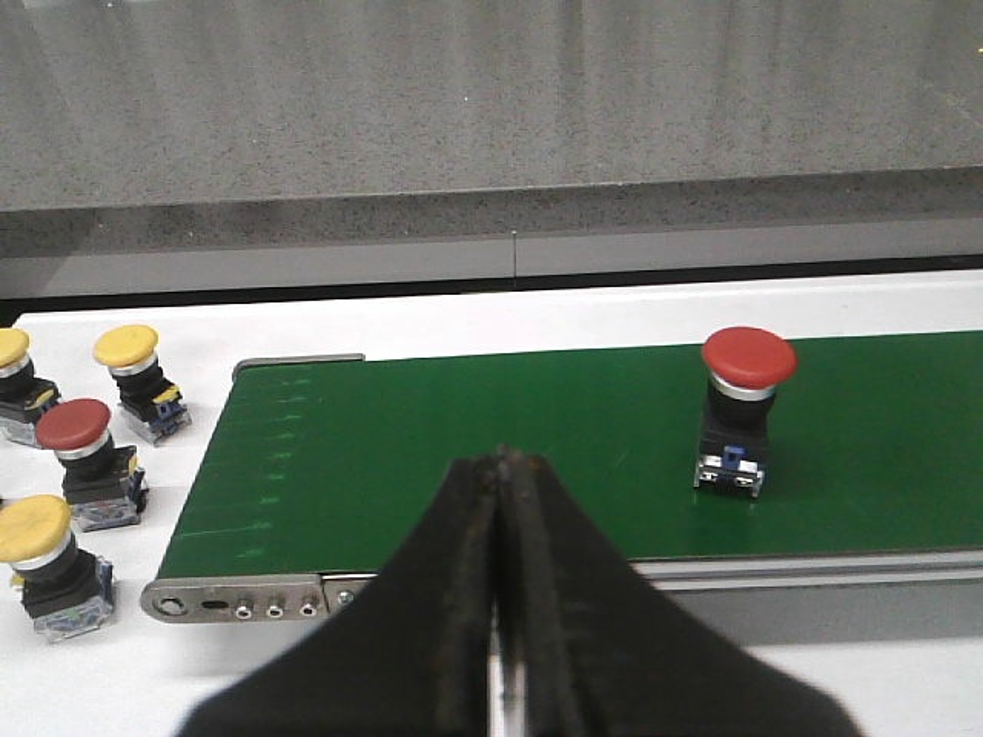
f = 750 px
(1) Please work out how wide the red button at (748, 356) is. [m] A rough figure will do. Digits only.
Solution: 0.04
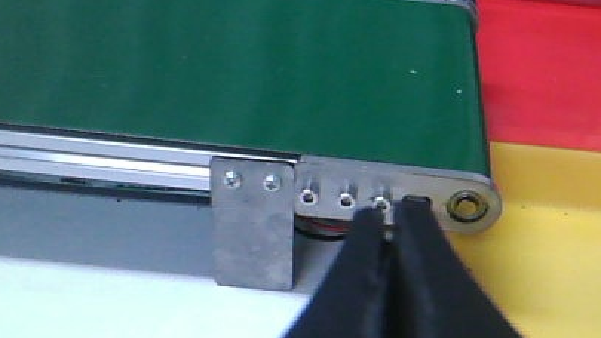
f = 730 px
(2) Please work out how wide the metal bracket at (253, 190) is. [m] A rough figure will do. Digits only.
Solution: 0.03
